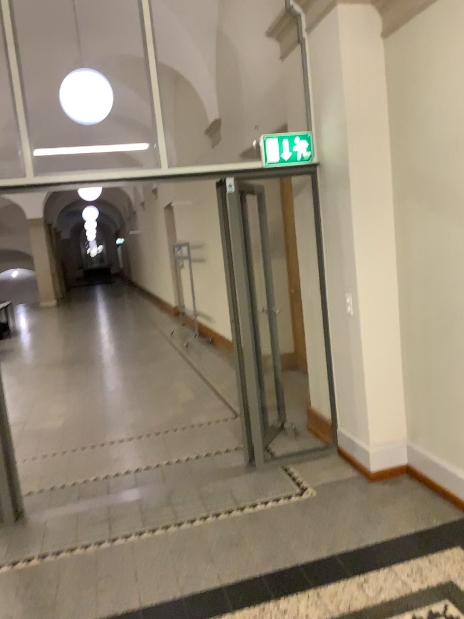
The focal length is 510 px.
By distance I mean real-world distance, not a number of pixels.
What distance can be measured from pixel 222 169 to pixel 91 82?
213 cm

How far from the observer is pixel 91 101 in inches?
187

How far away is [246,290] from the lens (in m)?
3.82

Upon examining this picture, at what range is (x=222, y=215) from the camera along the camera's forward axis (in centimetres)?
359

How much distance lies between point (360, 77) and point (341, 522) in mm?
2668

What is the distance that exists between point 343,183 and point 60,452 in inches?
126

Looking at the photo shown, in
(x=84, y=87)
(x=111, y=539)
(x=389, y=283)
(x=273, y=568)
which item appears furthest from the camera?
(x=84, y=87)

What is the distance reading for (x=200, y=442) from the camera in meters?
4.33

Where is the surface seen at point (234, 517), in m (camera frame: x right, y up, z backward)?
(0.02, -1.30, -3.10)

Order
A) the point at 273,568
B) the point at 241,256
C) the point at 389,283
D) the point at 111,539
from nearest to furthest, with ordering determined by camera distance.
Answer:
1. the point at 273,568
2. the point at 111,539
3. the point at 389,283
4. the point at 241,256

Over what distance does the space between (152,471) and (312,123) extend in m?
2.81

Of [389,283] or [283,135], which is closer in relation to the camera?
[389,283]

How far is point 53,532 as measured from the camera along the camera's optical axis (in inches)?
125

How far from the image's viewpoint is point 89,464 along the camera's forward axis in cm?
412

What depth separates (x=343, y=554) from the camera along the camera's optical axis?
105 inches

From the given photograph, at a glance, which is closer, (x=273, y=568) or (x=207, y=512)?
(x=273, y=568)

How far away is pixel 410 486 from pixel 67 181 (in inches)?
115

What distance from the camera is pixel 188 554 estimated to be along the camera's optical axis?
110 inches

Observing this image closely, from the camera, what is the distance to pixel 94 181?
325 centimetres

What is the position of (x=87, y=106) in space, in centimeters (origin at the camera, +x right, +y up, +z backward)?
(-133, 181, -474)

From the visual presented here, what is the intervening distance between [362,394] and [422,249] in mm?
1046

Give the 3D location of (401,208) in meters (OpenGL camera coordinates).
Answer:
(1.06, 0.59, -3.19)

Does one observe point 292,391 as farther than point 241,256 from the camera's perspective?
Yes
